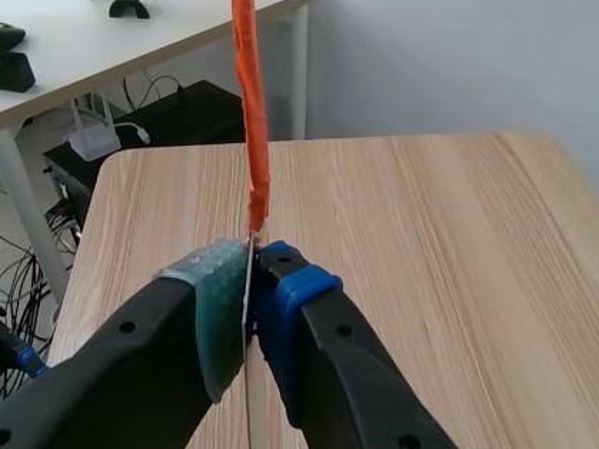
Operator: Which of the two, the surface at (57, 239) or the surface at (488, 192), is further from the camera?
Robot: That's the surface at (57, 239).
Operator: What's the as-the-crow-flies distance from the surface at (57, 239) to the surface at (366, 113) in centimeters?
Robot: Best guess: 100.4 centimetres.
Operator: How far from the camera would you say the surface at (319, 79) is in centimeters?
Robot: It's about 154.6 centimetres away.
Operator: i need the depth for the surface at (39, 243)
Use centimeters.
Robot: Around 117.9 centimetres.
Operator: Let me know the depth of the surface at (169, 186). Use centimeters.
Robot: The surface at (169, 186) sits about 68.9 centimetres away.
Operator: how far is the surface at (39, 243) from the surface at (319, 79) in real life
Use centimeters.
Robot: Just about 82.9 centimetres.
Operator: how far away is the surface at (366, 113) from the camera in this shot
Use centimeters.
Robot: Estimated at 145.3 centimetres.
